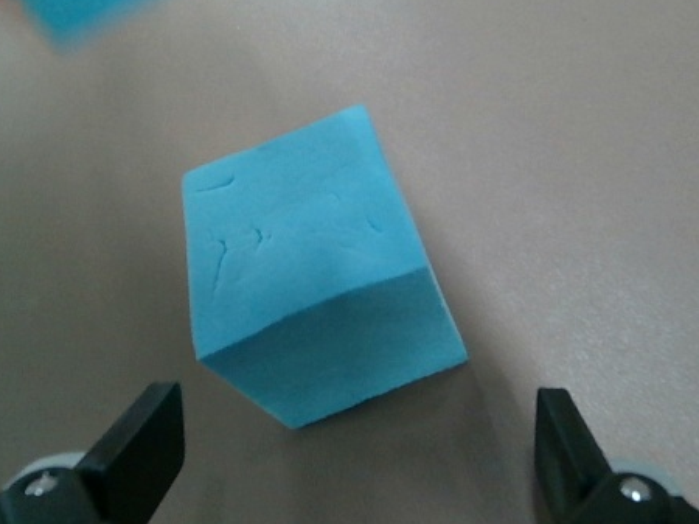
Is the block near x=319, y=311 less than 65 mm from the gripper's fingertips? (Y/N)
Y
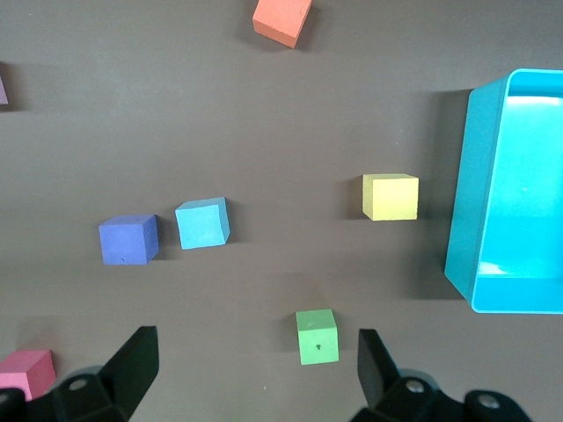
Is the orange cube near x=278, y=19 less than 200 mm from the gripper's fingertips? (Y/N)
N
